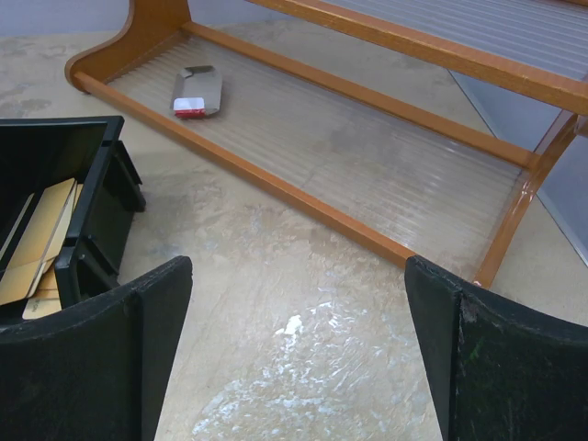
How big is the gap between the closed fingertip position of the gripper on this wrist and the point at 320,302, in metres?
0.128

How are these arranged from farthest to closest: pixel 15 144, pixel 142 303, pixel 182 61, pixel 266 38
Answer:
1. pixel 266 38
2. pixel 182 61
3. pixel 15 144
4. pixel 142 303

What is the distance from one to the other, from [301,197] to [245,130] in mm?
119

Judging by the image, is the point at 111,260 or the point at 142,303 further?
the point at 111,260

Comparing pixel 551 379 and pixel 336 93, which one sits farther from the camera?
pixel 336 93

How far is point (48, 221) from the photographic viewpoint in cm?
28.0

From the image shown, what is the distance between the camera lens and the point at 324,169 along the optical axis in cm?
35.0

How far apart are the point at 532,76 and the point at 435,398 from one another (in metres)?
0.175

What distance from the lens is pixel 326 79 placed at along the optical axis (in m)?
0.420

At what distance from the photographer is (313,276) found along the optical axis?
28.3cm

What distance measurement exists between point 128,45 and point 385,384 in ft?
1.582

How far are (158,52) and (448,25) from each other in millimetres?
364

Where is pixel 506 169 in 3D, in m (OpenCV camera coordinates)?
(0.201, -0.054, 0.348)

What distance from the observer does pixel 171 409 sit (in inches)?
8.89

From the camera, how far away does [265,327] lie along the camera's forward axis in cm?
25.8

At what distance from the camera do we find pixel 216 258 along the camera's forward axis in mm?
291

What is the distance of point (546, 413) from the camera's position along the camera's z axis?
0.220ft

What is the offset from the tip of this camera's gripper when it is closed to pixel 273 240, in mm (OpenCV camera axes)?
(-21, -3, 152)

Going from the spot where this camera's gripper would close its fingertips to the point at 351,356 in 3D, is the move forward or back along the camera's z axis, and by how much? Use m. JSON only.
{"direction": "forward", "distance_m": 0.097}

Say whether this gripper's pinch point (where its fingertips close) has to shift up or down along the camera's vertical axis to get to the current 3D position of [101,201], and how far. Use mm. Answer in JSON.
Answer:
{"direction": "up", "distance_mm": 32}

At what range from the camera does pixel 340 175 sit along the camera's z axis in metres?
0.346

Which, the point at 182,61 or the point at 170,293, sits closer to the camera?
the point at 170,293

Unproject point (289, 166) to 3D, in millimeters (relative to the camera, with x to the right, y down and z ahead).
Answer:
(-10, -57, 351)

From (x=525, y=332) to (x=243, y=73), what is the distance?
1.418 ft

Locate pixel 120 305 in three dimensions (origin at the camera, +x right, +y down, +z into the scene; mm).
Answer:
(-47, 21, 94)

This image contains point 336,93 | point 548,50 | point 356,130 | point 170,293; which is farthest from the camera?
point 336,93

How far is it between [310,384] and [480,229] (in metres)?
0.194
